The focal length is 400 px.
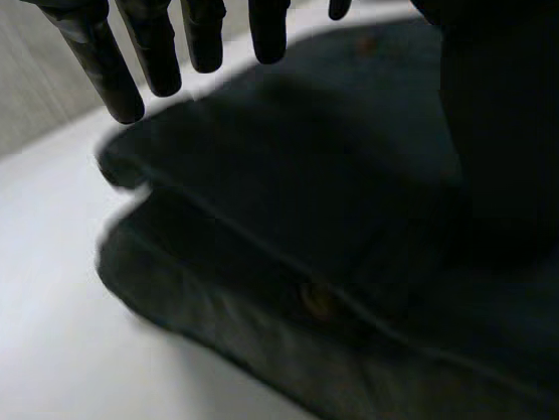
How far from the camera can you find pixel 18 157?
566 millimetres

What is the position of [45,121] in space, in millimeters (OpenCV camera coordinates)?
(-367, -139, 614)

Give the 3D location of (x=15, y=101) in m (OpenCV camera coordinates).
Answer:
(-0.394, -0.162, 0.583)

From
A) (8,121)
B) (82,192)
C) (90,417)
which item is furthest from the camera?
(8,121)

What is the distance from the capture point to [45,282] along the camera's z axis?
26.1cm

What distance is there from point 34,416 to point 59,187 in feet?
0.881

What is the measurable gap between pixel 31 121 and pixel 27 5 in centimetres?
16.4

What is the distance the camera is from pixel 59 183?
406 millimetres

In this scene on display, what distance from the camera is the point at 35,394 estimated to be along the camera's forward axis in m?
0.188

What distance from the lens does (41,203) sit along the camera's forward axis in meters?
0.376

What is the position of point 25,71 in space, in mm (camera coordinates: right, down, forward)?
(-377, -206, 579)

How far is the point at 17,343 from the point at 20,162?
403 millimetres

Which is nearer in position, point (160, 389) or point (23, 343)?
point (160, 389)

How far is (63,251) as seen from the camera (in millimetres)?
286

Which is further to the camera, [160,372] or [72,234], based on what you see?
[72,234]

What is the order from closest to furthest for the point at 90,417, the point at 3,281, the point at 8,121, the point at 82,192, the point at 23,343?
the point at 90,417
the point at 23,343
the point at 3,281
the point at 82,192
the point at 8,121

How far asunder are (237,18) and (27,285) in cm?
65.1

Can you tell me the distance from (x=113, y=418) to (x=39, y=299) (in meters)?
0.118

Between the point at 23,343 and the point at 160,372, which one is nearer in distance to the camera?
the point at 160,372

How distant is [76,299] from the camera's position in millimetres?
236

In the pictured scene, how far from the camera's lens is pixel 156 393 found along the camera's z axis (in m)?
0.172

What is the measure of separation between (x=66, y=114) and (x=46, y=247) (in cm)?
40.9

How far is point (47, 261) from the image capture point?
28.2 centimetres
